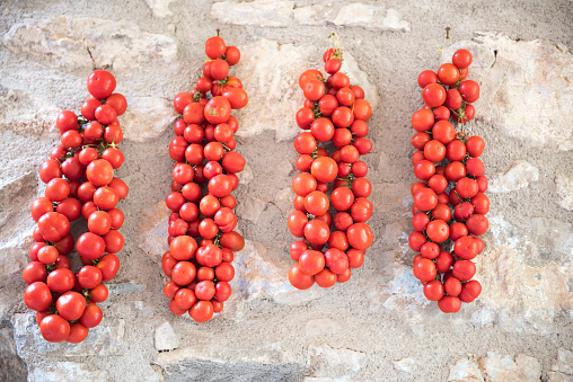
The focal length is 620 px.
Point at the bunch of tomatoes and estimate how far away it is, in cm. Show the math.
Location: (204, 189)
Endpoints: (195, 320), (216, 38)
Apparent size = √((216 - 195)² + (320 - 38)²) = 283 px
Physical size ≈ 45.0 cm
Depth = focal length · physical size / apparent size = 620 · 45.0 / 283 = 98.6 cm
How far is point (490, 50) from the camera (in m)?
1.054
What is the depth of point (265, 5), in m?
1.079
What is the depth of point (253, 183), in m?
1.049
